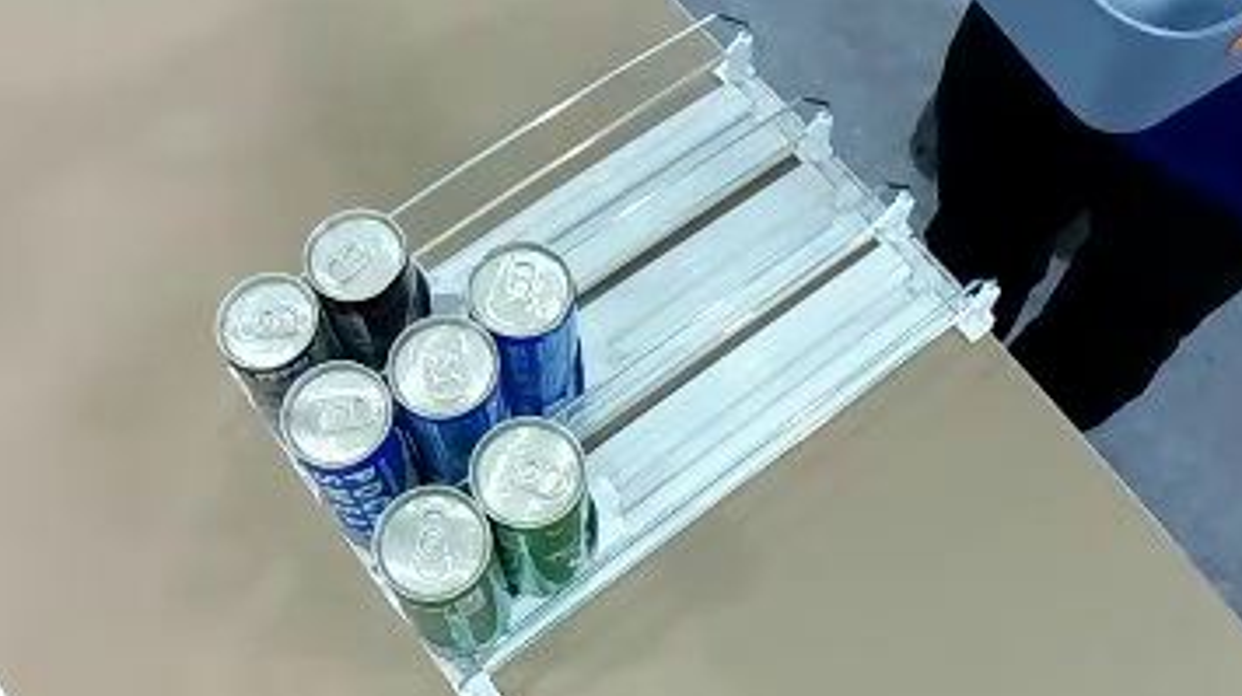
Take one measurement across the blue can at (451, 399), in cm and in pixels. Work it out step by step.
Physical size ≈ 4.4 cm
Edge pixels: (400, 406), (497, 394)
Size in the image = √((497 - 400)² + (406 - 394)²) = 98 px
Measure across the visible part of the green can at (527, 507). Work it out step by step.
Physical size ≈ 4.3 cm
Edge pixels: (490, 517), (585, 493)
Size in the image = √((585 - 490)² + (517 - 493)²) = 98 px
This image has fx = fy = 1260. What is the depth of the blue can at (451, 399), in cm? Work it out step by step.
Distance from the camera = focal length · physical size / size in the image = 1260 · 4.4 / 98 = 56.6 cm
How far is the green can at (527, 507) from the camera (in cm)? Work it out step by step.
Distance from the camera = focal length · physical size / size in the image = 1260 · 4.3 / 98 = 55.3 cm
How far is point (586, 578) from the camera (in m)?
0.67
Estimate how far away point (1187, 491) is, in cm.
171.2
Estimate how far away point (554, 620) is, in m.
0.66
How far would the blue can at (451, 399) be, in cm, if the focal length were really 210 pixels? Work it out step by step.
Distance from the camera = focal length · physical size / size in the image = 210 · 4.4 / 98 = 9.4 cm
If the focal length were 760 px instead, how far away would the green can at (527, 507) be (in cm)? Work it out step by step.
Distance from the camera = focal length · physical size / size in the image = 760 · 4.3 / 98 = 33.3 cm
